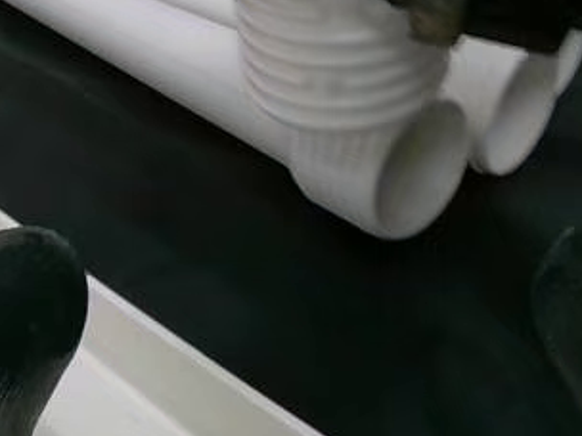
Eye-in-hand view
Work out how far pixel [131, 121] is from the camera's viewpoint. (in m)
0.280m

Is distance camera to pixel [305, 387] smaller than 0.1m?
no

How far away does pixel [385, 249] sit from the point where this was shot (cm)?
22.5cm

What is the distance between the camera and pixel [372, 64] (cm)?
14.8cm

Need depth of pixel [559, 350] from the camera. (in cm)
9.6cm

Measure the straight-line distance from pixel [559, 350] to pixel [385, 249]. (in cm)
12.9cm

